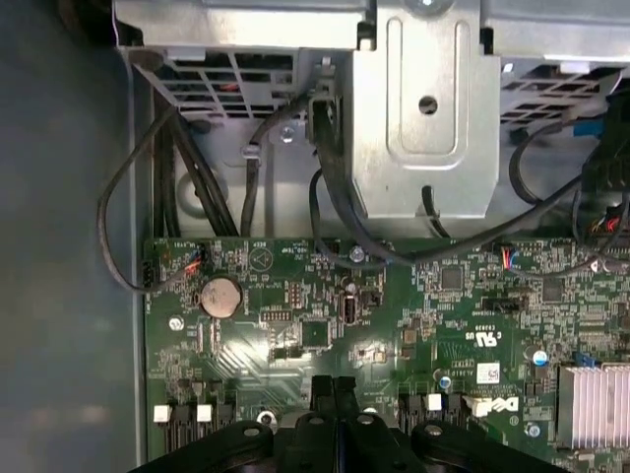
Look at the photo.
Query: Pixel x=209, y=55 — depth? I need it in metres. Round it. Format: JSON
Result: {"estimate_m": 0.13}
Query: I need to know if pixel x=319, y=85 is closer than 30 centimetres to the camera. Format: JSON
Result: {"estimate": true}
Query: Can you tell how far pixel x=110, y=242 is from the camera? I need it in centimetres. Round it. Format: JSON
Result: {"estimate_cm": 17}
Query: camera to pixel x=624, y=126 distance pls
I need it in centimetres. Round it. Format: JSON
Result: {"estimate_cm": 15}
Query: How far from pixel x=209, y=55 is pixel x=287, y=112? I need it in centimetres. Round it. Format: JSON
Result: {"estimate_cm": 6}
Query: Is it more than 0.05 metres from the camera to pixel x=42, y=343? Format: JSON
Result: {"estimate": true}
